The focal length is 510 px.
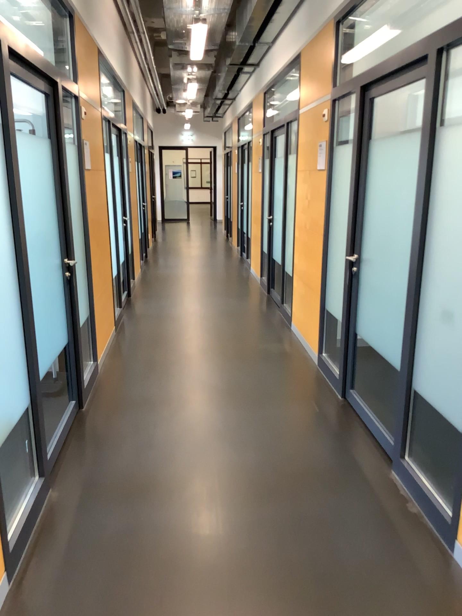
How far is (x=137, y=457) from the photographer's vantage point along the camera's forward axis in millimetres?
2863

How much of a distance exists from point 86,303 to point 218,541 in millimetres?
2321

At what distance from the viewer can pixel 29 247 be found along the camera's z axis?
3.99 meters

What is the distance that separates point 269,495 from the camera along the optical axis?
2525 millimetres

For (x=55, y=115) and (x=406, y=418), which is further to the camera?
(x=55, y=115)

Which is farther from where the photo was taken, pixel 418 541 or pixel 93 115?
pixel 93 115

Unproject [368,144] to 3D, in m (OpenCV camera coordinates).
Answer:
(0.87, -0.99, 3.23)

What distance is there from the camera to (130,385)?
383cm

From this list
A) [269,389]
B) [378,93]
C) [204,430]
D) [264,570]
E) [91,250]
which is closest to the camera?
[264,570]

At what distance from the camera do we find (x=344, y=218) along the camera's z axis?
3.35 m

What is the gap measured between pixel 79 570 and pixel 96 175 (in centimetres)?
291

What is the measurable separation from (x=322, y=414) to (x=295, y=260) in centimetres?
176

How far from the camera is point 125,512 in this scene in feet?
7.86

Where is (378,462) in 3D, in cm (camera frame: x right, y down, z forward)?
(82, 89, 282)

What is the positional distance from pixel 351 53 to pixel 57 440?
3.66m

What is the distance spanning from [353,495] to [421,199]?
57.6 inches

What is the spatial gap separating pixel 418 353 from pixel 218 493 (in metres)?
1.20

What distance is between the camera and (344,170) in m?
3.33

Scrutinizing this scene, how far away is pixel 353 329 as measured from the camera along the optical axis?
3.49 metres

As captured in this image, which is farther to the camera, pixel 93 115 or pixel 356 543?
pixel 93 115

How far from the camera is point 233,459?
2850mm

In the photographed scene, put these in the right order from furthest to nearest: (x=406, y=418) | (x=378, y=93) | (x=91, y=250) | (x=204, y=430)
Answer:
(x=91, y=250) → (x=204, y=430) → (x=378, y=93) → (x=406, y=418)

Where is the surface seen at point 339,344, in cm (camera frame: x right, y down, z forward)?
(76, 30, 354)
